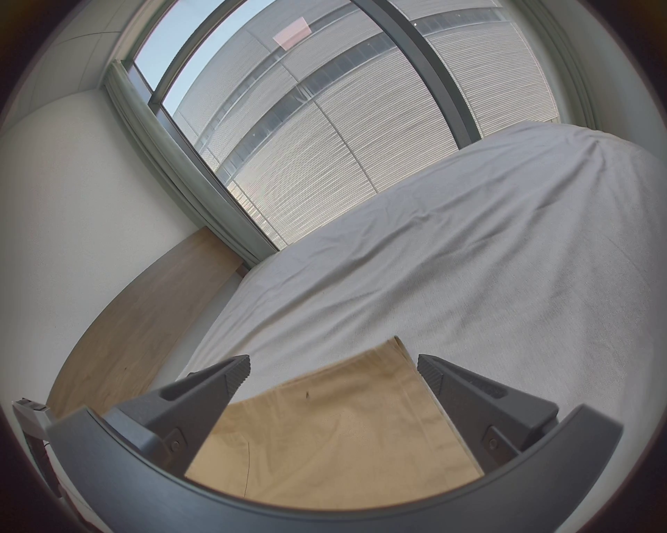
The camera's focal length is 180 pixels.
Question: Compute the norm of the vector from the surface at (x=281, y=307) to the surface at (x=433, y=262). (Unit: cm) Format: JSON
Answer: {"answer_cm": 39}

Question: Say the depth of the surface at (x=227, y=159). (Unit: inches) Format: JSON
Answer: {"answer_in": 39}

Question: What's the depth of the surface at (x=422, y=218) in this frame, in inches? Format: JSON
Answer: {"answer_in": 16}

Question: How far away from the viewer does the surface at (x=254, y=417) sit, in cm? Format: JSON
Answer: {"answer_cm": 21}

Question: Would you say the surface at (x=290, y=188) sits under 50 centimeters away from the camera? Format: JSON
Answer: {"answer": false}

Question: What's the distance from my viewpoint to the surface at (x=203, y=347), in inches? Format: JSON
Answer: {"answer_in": 26}

